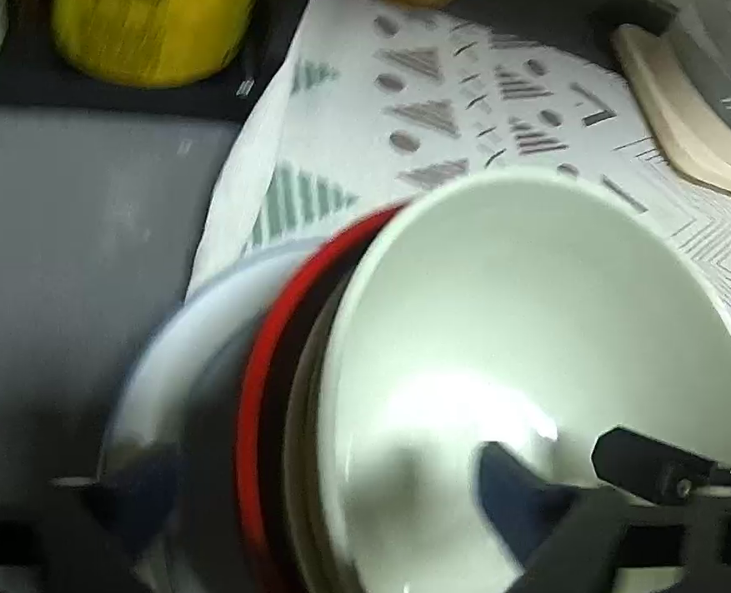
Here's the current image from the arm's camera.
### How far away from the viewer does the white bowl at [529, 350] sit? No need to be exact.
~0.20 meters

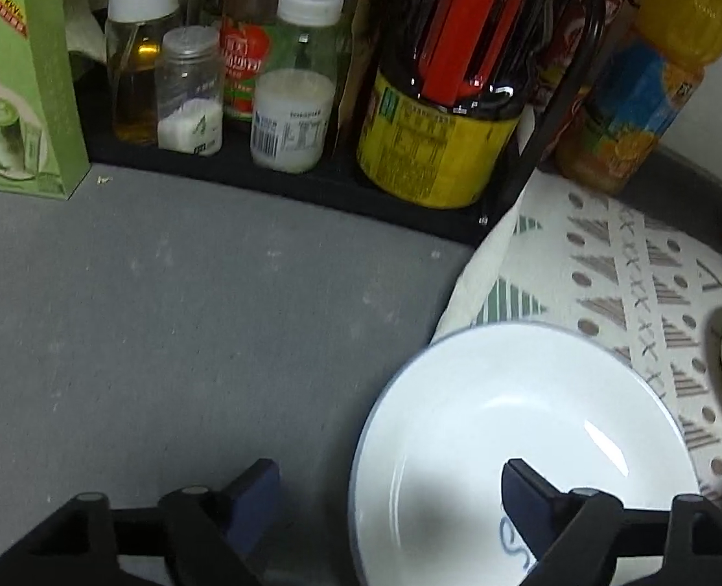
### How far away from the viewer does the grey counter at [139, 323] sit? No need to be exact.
~0.27 meters

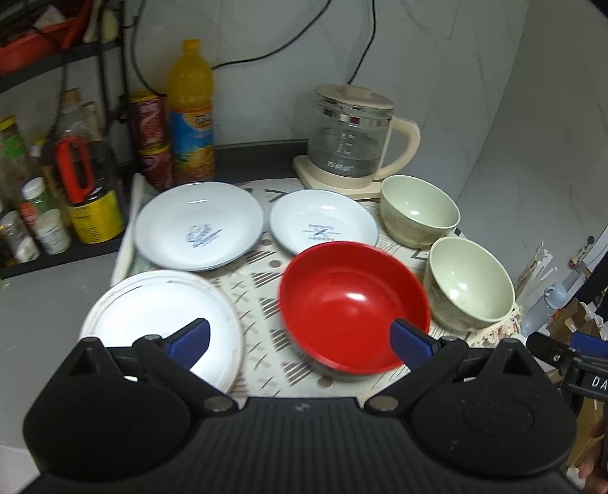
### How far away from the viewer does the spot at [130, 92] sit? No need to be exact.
~0.39 meters

